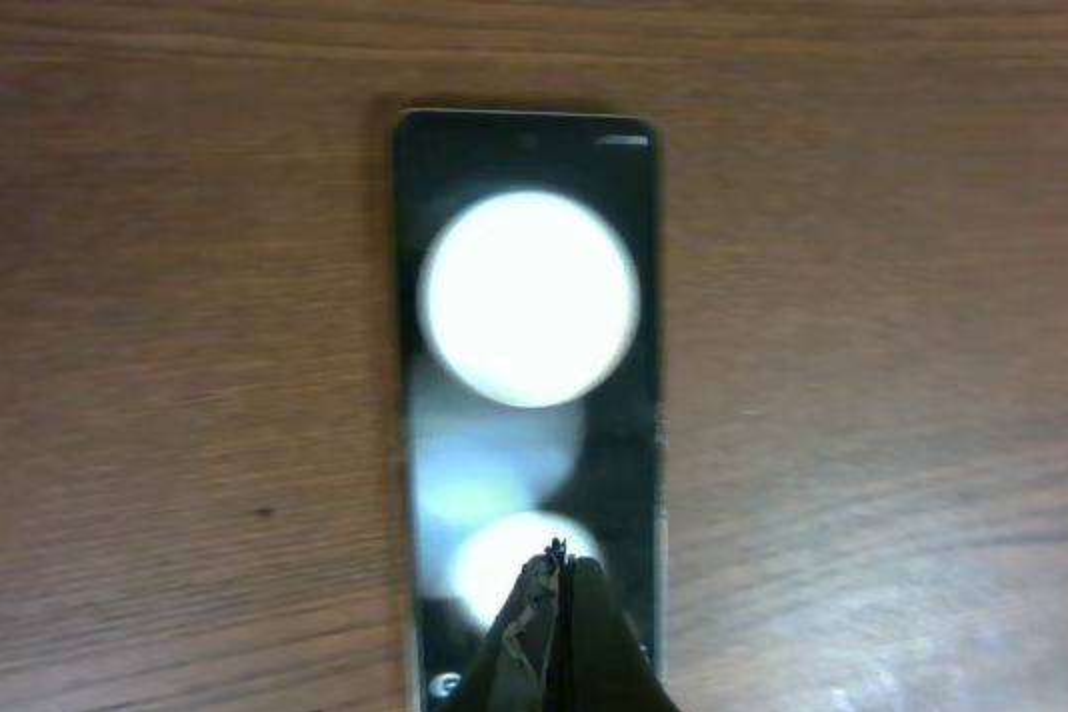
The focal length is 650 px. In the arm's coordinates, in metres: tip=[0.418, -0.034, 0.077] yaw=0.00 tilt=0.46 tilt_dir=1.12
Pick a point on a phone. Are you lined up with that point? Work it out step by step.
Phone: pixel (527, 187)
Spot straight below the gripper: (506, 470)
Gap right in the picture ≈ 0.004 m
Gap up in the picture ≈ 0.076 m
Picture right, in the arm's axes = (cos(yaw), sin(yaw)) = (cos(0.00), sin(0.00)) = (1.000, 0.000)
Picture up, in the arm's axes = (-sin(yaw), cos(yaw)) = (0.000, 1.000)
Move = gap right × picture right + gap up × picture up = 0.004 × (1.000, 0.000) + 0.076 × (0.000, 1.000) = (0.004, 0.076) m
New position = tip + move = (0.418, -0.034) + (0.004, 0.076) = (0.422, 0.042) m
Length of the move = √(0.004² + 0.076²) = 0.076 m
Lined up (within 0.02 m)? 0.076 ≥ 0.02, so no
